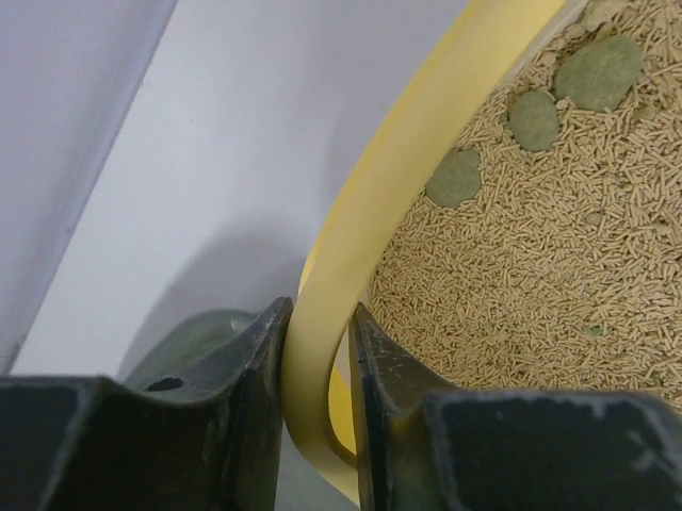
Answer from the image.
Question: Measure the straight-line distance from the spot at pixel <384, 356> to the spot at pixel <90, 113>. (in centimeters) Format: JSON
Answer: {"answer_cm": 30.2}

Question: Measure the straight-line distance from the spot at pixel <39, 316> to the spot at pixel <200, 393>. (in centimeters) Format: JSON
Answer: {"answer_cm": 39.9}

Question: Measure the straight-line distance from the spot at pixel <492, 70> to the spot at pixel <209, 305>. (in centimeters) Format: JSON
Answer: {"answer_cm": 26.9}

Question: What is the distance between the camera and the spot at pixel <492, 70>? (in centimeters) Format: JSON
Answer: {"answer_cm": 8.5}

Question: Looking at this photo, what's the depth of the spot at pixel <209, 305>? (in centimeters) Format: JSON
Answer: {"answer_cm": 31.0}

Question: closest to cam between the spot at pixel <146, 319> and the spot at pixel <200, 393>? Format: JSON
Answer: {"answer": "spot at pixel <200, 393>"}

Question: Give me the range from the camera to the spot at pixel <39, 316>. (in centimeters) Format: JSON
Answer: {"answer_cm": 38.1}

